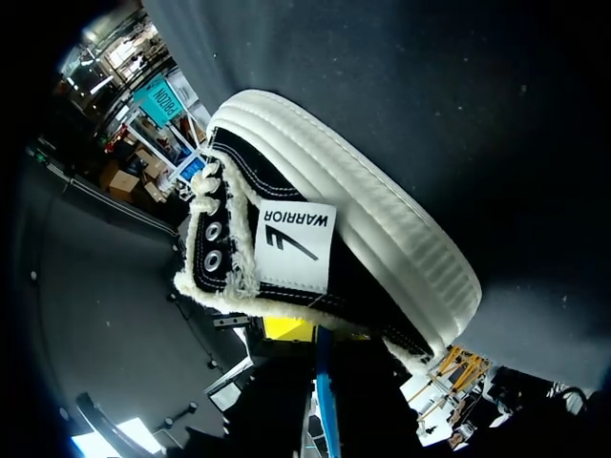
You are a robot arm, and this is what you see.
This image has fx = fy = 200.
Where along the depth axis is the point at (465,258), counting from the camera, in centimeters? Close to 7.0 centimeters.
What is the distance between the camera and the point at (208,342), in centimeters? Roughly 242.4 centimeters.
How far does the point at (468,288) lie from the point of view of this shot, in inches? It's roughly 2.7 inches from the lens.
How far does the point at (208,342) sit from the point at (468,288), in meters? About 3.265 meters, straight-line.
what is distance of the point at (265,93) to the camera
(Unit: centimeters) 9.9 centimeters from the camera.
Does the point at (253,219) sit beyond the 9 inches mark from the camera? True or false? false
